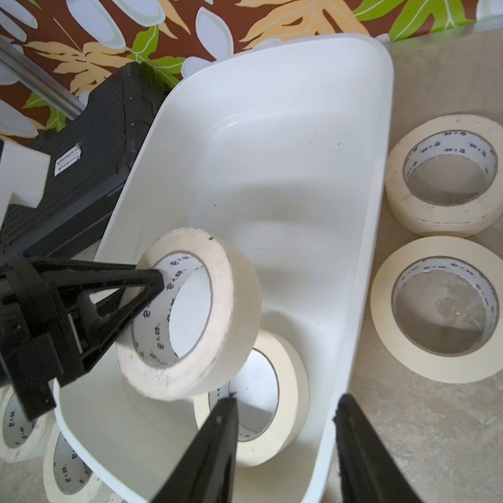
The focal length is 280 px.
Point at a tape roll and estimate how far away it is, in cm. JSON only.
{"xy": [470, 137], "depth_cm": 28.3}
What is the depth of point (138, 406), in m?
0.35
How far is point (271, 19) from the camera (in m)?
0.44
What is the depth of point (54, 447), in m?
0.36
